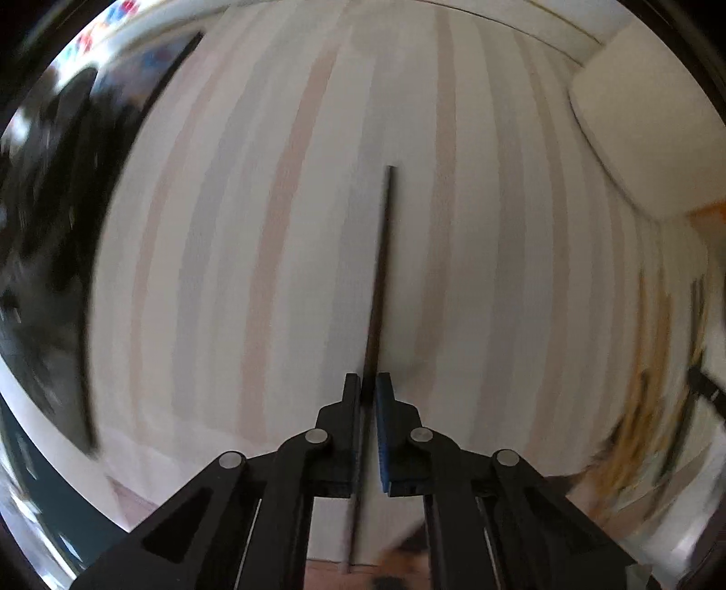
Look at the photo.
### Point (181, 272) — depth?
About 11 cm

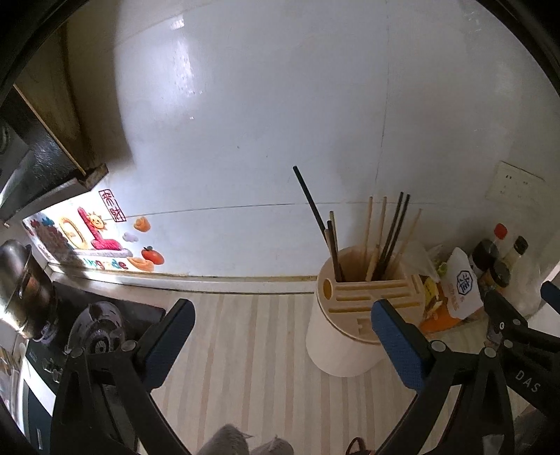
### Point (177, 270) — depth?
About 43 cm

